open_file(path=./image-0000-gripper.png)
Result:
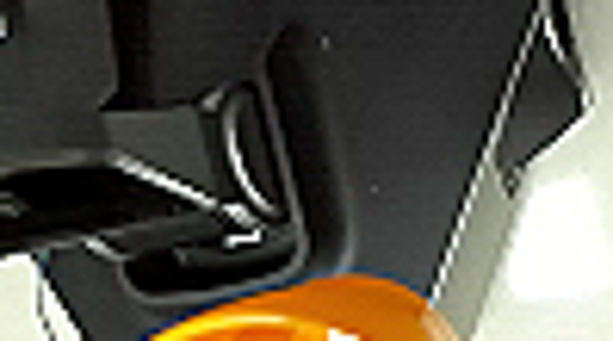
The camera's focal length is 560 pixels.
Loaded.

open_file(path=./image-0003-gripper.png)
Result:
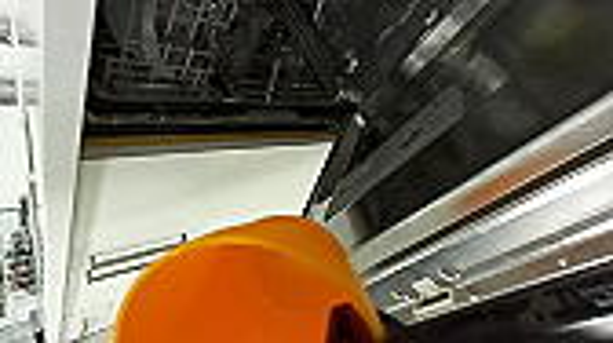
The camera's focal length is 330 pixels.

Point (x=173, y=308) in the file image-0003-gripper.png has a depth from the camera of 12.7 cm.
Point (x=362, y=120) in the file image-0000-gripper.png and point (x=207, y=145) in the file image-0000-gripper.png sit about 12.8 cm from each other.
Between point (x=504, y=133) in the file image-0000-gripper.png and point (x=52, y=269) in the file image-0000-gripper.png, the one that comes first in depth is point (x=504, y=133) in the file image-0000-gripper.png.
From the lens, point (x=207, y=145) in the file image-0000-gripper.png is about 43.1 cm away.
